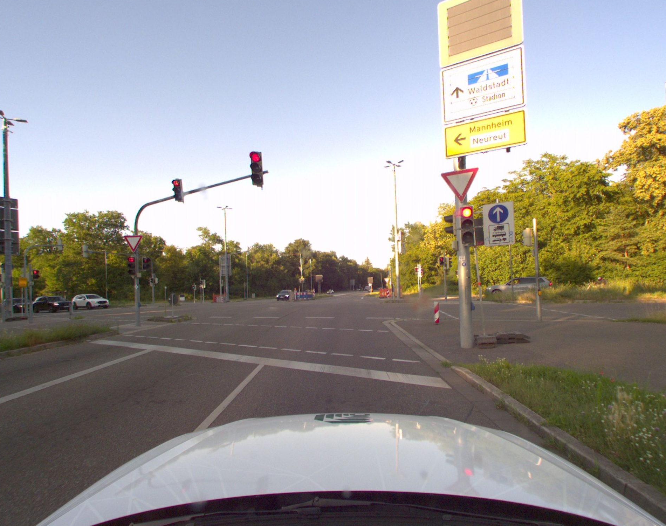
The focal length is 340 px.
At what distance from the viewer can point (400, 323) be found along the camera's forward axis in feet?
41.8

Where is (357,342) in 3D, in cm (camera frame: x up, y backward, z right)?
(-207, -877, 65)

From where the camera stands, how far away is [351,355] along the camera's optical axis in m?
7.22

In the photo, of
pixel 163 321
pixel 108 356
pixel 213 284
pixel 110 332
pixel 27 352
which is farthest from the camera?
pixel 213 284

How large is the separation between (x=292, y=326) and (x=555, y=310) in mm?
11466

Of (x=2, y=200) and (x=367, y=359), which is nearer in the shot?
(x=367, y=359)

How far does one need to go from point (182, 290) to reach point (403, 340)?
6801cm

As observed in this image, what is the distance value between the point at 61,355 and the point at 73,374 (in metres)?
2.75

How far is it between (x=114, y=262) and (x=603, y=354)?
79.0 m

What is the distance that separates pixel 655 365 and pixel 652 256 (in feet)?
136

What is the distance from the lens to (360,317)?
50.1 feet

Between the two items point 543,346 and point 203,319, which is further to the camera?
point 203,319

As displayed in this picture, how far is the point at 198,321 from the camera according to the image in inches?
647

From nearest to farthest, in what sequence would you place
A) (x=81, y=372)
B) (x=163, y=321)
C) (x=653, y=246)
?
(x=81, y=372) < (x=163, y=321) < (x=653, y=246)

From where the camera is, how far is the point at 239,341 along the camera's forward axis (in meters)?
9.65

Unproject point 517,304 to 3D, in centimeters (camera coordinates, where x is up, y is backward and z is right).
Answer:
(-225, -1802, 991)

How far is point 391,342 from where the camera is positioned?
28.5 feet

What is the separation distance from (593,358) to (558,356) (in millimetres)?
510

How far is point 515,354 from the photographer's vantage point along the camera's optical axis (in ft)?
21.7

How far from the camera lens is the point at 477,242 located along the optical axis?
791 cm

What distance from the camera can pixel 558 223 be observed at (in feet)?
147

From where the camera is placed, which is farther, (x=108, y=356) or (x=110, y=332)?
(x=110, y=332)

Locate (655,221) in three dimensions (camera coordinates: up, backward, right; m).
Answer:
(4.26, -35.63, 33.97)
